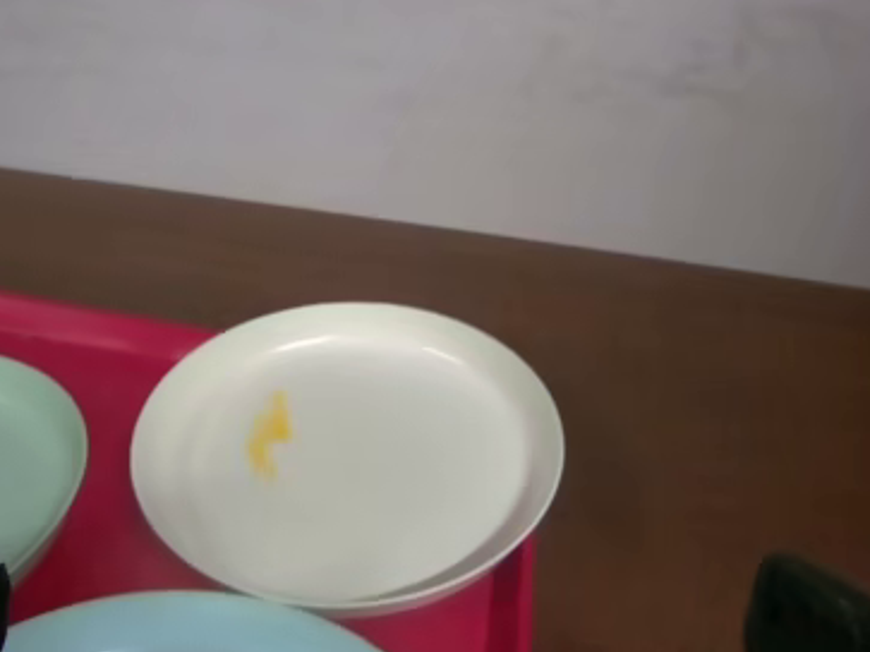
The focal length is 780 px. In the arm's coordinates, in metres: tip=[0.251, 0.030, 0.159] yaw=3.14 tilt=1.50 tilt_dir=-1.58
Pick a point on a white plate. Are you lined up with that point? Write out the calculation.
White plate: pixel (348, 449)
Going straight down, the gripper lands: below the image
Error right in the image ~ 0.000 m
Error up in the image ~ 0.215 m
Image right, in the arm's axes = (cos(yaw), sin(yaw)) = (cos(3.14), sin(3.14)) = (-1.000, 0.002)
Image up, in the arm's axes = (-sin(yaw), cos(yaw)) = (-0.002, -1.000)
Move = error right * image right + error up * image up = 0.000 * (-1.000, 0.002) + 0.215 * (-0.002, -1.000) = (0.000, -0.215) m
Target = tip + move = (0.251, 0.030) + (0.000, -0.215) = (0.251, -0.185) m
Distance to move = sqrt(0.000**2 + (-0.215)**2) = 0.215 m
Lined up (within 0.02 m)? 0.215 >= 0.02, so no
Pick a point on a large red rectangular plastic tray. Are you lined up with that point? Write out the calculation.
Large red rectangular plastic tray: pixel (104, 353)
Going straight down, the gripper lands: below the image
Error right in the image ~ -0.138 m
Error up in the image ~ 0.297 m
Image right, in the arm's axes = (cos(yaw), sin(yaw)) = (cos(3.14), sin(3.14)) = (-1.000, 0.002)
Image up, in the arm's axes = (-sin(yaw), cos(yaw)) = (-0.002, -1.000)
Move = error right * image right + error up * image up = -0.138 * (-1.000, 0.002) + 0.297 * (-0.002, -1.000) = (0.137, -0.297) m
Target = tip + move = (0.251, 0.030) + (0.137, -0.297) = (0.388, -0.267) m
Distance to move = sqrt(0.137**2 + (-0.297)**2) = 0.327 m
Lined up (within 0.02 m)? 0.327 >= 0.02, so no
